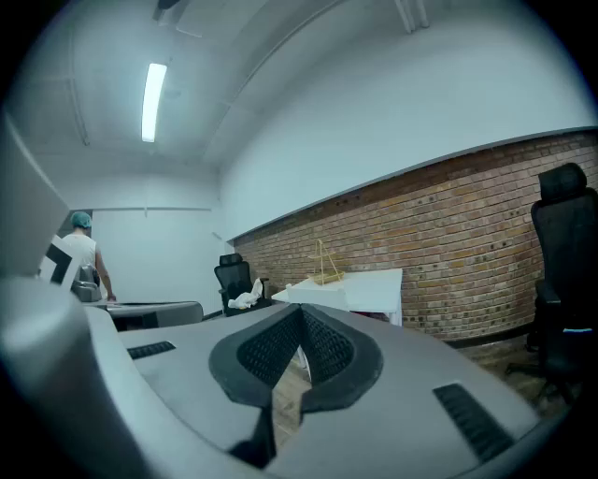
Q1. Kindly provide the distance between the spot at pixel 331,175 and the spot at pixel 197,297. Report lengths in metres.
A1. 2.76

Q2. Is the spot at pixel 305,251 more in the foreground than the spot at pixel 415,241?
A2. nope

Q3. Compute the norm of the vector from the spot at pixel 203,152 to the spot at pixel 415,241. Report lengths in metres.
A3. 3.45

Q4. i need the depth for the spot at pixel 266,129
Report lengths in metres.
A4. 1.58

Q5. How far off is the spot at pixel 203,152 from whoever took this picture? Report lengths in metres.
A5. 2.18

